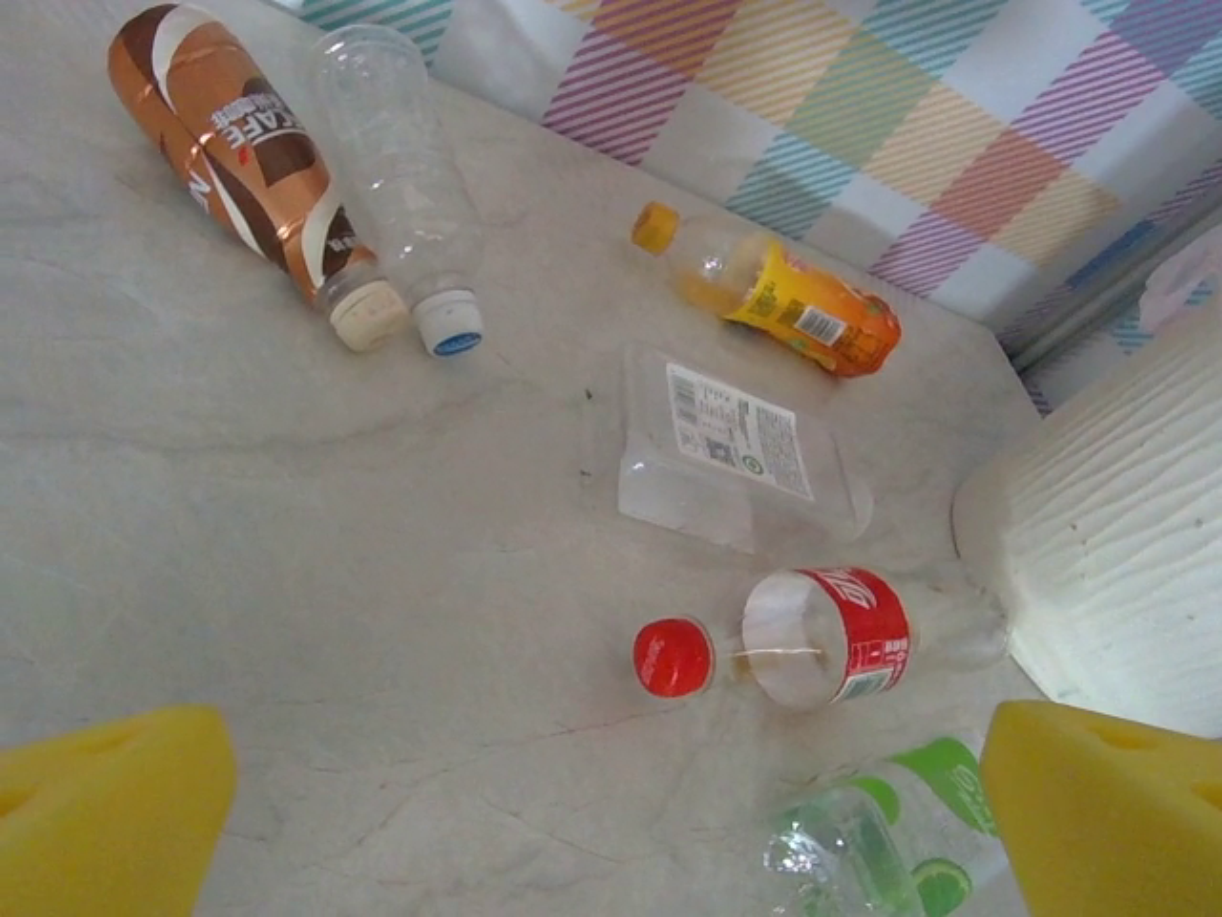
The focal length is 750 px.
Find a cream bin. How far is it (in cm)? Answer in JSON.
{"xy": [1127, 537], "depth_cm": 41.7}
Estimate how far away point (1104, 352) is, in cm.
77.1
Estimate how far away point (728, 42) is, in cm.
53.5
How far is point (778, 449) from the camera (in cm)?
38.7
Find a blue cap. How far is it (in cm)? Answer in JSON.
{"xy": [453, 327], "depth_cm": 35.5}
